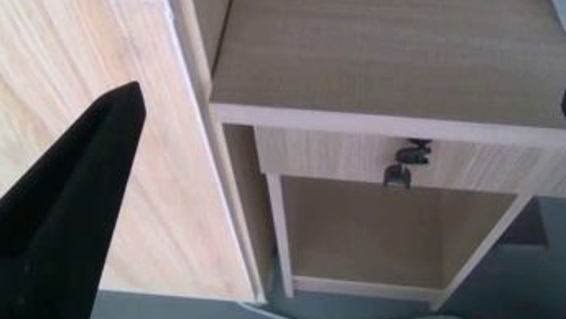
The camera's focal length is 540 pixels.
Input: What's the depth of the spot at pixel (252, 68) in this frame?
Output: approximately 0.432 m
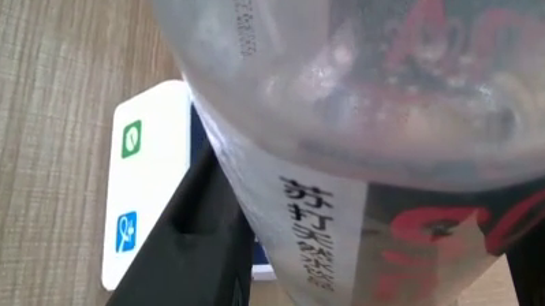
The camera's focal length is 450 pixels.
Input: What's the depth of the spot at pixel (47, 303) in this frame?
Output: approximately 0.205 m
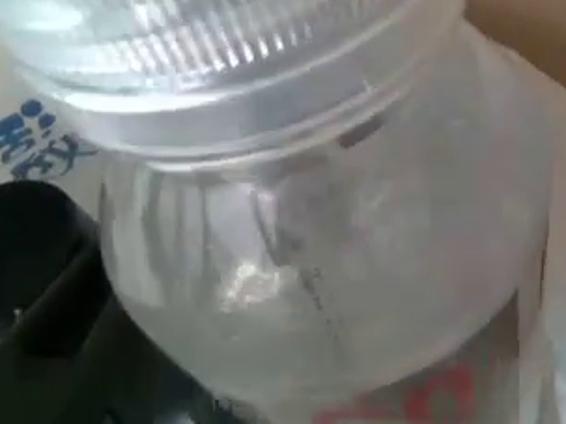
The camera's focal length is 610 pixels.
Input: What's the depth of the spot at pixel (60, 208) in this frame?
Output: approximately 0.115 m
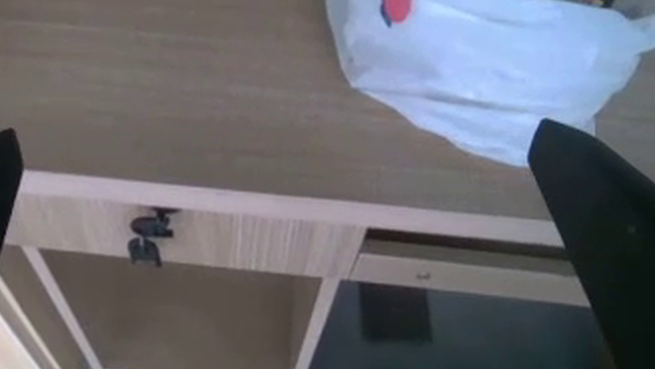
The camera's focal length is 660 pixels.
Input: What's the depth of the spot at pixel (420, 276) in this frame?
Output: approximately 0.535 m
